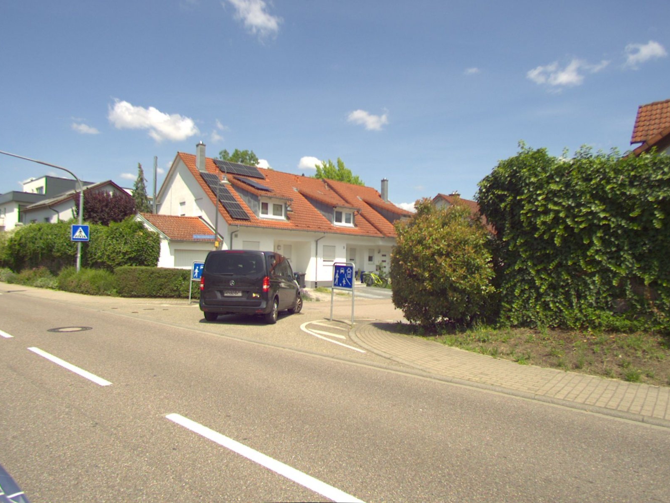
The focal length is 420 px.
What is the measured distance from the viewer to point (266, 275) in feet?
32.7

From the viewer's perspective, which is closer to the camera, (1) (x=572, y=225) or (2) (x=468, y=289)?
(1) (x=572, y=225)

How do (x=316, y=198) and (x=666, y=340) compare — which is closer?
(x=666, y=340)

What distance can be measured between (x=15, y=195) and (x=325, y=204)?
187 feet

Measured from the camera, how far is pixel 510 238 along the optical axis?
7955 millimetres

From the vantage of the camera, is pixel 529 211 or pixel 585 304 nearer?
pixel 585 304

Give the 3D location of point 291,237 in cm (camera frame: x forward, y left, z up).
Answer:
(2514, 265, 80)

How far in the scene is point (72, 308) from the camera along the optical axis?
42.5 feet

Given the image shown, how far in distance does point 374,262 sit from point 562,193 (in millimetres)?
24594

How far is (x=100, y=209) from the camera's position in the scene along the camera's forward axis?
91.2 feet

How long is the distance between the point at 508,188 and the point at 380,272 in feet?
80.3

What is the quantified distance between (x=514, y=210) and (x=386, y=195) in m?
29.3

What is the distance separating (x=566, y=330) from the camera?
738 centimetres

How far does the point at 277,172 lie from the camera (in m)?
32.1

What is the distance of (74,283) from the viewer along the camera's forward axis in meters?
18.9

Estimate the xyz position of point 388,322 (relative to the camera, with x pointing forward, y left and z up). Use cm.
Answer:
(1220, -153, -199)

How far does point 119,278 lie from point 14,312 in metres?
5.20

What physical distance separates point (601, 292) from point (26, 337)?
10.3m

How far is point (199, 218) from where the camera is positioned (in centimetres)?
2452

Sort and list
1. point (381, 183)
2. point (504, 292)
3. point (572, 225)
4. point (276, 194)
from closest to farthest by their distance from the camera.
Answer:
point (572, 225) → point (504, 292) → point (276, 194) → point (381, 183)

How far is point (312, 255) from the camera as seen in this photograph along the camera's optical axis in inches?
1035

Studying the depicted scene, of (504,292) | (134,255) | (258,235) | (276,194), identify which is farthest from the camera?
(276,194)

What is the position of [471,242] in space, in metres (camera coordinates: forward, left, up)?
(8.27, -2.63, 0.18)
